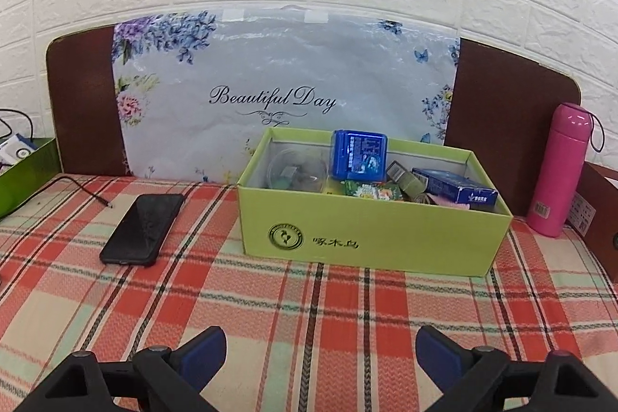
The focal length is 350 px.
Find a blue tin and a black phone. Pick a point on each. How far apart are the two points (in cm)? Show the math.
Blue tin: pixel (359, 155), depth ≈ 36.9 cm
Black phone: pixel (144, 223), depth ≈ 40.0 cm
Offset across the image ≈ 27.2 cm
Depth offset = 40.0 - 36.9 = 3.1 cm
Straight-line distance = √(offset across the image² + depth offset²) = √(27.2² + 3.1²) = 27.4 cm
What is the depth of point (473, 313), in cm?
33.8
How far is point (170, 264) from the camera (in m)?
0.359
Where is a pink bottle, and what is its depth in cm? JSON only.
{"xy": [561, 171], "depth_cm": 40.1}
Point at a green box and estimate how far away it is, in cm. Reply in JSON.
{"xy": [372, 232], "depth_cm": 34.5}
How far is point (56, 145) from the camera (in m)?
0.499
